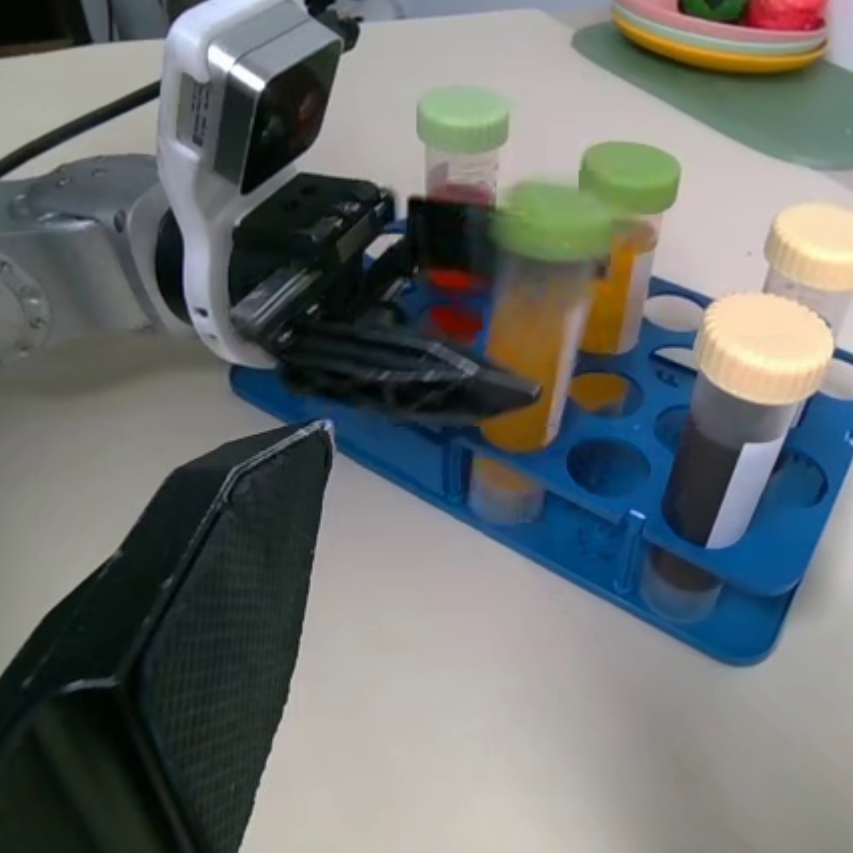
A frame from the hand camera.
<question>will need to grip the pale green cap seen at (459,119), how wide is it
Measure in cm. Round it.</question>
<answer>3 centimetres</answer>
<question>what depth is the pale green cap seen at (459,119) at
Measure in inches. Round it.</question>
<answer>11 inches</answer>
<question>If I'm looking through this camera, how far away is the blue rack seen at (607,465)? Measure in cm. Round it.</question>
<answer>27 centimetres</answer>
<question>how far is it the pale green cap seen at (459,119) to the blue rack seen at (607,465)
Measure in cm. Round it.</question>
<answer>13 centimetres</answer>
